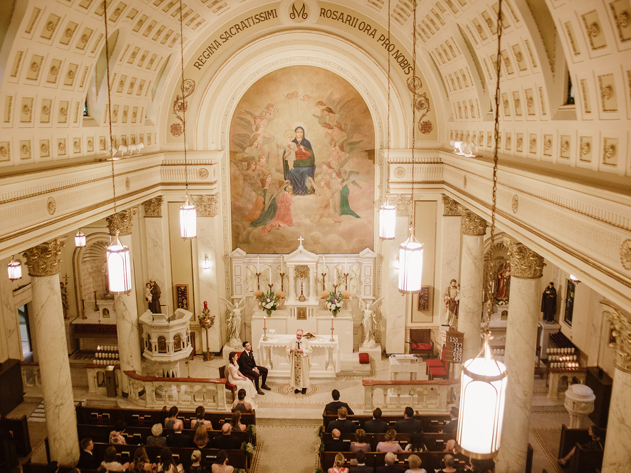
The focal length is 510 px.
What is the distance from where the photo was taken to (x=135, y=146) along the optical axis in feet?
44.2

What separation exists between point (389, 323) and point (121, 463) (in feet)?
34.0

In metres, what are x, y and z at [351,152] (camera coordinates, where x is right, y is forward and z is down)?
(1.31, 18.48, -3.05)

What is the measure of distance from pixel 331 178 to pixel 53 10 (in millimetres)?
11326

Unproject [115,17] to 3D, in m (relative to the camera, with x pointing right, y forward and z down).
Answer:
(-4.33, 10.88, -4.74)

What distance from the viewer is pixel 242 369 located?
15083 mm

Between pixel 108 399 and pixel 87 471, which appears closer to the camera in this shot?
pixel 87 471

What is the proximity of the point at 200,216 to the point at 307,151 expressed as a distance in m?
4.54

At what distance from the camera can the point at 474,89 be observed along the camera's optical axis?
12652mm

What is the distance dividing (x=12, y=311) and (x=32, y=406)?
3.02 m

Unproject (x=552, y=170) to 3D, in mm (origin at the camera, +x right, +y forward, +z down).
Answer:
(4135, 9017, -1147)

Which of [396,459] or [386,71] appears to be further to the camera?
[386,71]

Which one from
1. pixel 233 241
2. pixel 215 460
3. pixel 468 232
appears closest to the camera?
pixel 215 460

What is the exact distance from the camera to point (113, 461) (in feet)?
31.7

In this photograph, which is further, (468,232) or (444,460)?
(468,232)

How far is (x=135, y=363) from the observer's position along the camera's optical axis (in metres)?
15.5

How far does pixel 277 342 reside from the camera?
16736mm

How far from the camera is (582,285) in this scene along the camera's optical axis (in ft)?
54.4

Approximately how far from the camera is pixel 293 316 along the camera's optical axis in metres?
18.5

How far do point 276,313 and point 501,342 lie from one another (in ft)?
26.6

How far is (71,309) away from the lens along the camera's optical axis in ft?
63.5

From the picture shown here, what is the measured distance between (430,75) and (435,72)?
0.46m

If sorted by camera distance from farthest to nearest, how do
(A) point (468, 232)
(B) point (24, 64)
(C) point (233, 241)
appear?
(C) point (233, 241), (A) point (468, 232), (B) point (24, 64)
